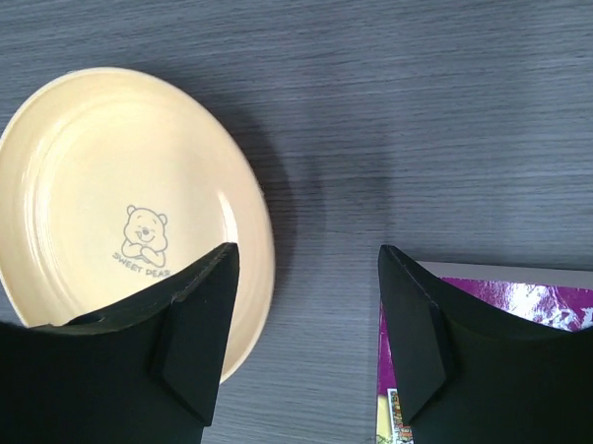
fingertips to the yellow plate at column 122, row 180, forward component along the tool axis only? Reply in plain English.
Looking down the gripper's axis, the fingertips are behind the yellow plate by 3.2 in.
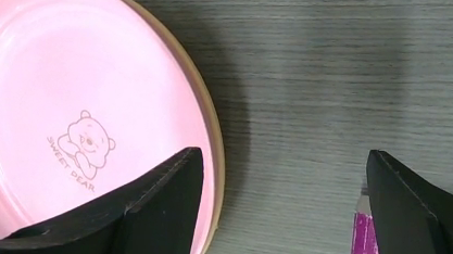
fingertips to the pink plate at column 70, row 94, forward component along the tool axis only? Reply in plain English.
Looking down the gripper's axis, the fingertips are behind the pink plate by 3.3 in.
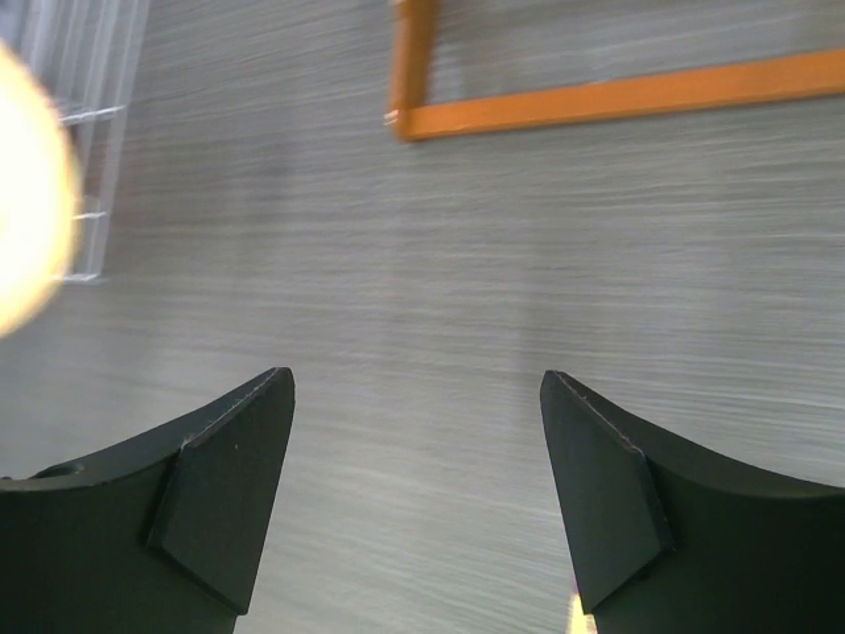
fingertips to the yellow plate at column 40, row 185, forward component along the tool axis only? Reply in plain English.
Looking down the gripper's axis, the fingertips are behind the yellow plate at column 40, row 185 by 5.8 in.
